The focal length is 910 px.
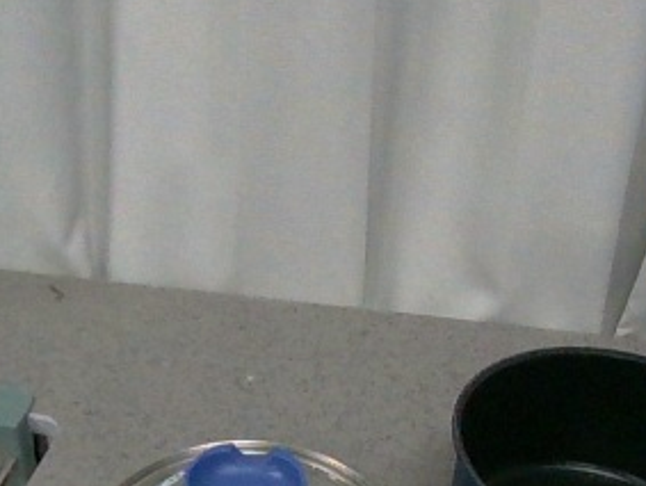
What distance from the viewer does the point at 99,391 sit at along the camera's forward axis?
0.611 m

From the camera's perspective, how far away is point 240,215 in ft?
2.303

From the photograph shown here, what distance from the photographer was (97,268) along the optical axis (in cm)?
75.2

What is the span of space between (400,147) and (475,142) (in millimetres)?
55

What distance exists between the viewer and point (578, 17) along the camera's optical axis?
1.964 feet

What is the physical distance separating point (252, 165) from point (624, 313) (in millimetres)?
305

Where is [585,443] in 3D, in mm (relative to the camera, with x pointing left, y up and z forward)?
(-159, -121, 535)

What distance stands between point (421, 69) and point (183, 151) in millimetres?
182

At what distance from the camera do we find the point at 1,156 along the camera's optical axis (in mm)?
706

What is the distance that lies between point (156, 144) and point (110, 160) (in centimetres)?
4.1

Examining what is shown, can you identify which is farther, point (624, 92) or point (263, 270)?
point (263, 270)

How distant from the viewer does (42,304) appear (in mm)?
709

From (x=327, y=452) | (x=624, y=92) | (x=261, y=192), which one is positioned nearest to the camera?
(x=327, y=452)

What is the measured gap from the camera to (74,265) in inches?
29.47

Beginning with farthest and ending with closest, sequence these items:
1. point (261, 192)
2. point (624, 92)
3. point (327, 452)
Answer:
point (261, 192) > point (624, 92) > point (327, 452)

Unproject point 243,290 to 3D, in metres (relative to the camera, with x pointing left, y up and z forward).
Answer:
(0.064, -0.039, 0.734)

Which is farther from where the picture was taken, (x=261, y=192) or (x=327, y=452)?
(x=261, y=192)

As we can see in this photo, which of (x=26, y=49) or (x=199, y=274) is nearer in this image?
(x=26, y=49)

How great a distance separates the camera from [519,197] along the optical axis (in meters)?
0.660

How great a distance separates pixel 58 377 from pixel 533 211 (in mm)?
354

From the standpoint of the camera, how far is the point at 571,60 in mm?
611

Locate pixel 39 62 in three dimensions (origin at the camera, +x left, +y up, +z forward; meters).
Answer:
(0.200, 0.126, 0.673)

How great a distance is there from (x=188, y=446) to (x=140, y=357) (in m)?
0.110
